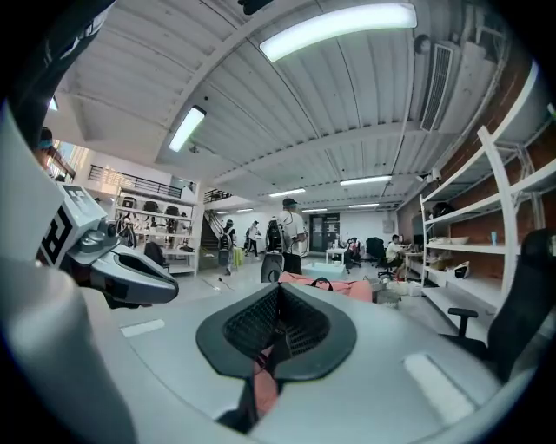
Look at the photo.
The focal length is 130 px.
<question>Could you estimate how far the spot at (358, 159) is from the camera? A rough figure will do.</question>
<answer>Close to 104 inches.</answer>
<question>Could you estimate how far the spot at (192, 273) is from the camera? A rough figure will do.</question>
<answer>Close to 119 inches.</answer>
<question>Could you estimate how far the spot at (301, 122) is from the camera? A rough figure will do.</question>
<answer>Close to 72 inches.</answer>
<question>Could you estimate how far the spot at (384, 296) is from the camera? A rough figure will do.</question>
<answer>Close to 59 inches.</answer>
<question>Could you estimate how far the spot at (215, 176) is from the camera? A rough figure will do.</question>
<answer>Close to 153 inches.</answer>
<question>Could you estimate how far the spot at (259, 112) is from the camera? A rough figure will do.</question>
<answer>Close to 65 inches.</answer>
